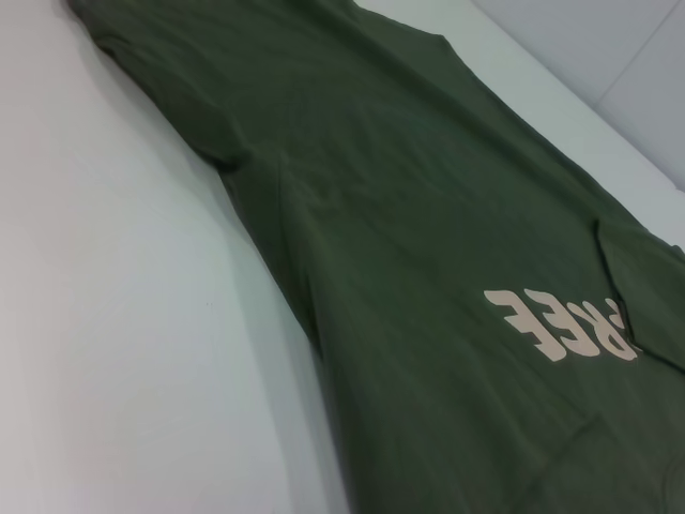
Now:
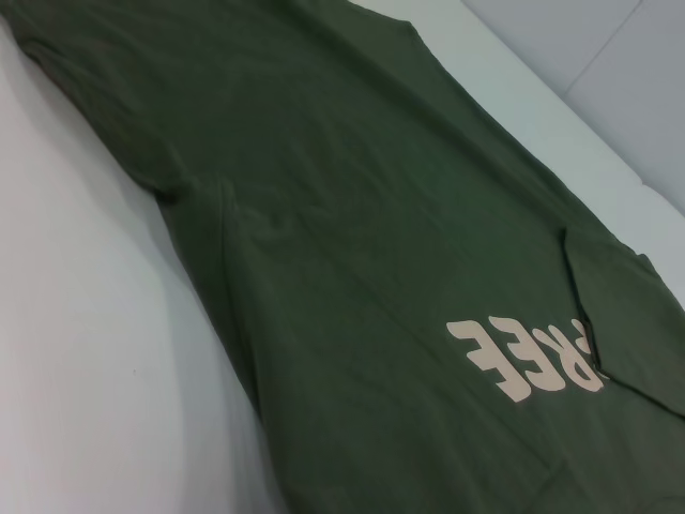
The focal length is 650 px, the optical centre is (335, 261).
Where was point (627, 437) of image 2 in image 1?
[661, 402]
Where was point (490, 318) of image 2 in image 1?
[526, 290]
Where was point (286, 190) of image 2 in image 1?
[332, 169]
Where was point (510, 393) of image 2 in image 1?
[547, 353]
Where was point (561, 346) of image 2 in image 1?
[595, 319]
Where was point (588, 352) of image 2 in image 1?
[621, 327]
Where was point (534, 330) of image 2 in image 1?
[569, 304]
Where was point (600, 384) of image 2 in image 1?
[634, 355]
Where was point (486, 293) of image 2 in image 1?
[521, 269]
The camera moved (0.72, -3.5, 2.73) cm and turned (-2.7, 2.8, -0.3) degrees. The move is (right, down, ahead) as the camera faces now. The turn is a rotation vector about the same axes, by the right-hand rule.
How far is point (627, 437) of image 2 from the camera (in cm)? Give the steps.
Same point in image 1: (661, 402)
Lens distortion: small
Without the rotation = (661, 402) rotated by (2.7, -2.8, 0.3) degrees = (619, 369)
Parallax in y = 369 - 437 = -68 px
Pixels from centre = 369 - 261 = 108 px
Depth = (focal length * move down - pixels from centre * move ahead) / parallax = (650 * (-3.5) - 108 * 2.73) / (-68) = (-2275 - 294.84) / (-68) = -2569.84 / (-68) = 37.8 cm
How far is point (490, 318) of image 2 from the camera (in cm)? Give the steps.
Same point in image 1: (526, 290)
Lens distortion: small
Without the rotation = (526, 290) rotated by (2.7, -2.8, 0.3) degrees = (492, 260)
Parallax in y = 260 - 318 = -58 px
Pixels from centre = 260 - 261 = -1 px
Depth = (focal length * move down - pixels from centre * move ahead) / parallax = (650 * (-3.5) - (-1) * 2.73) / (-58) = (-2275 - (-2.73)) / (-58) = -2272.27 / (-58) = 39.2 cm
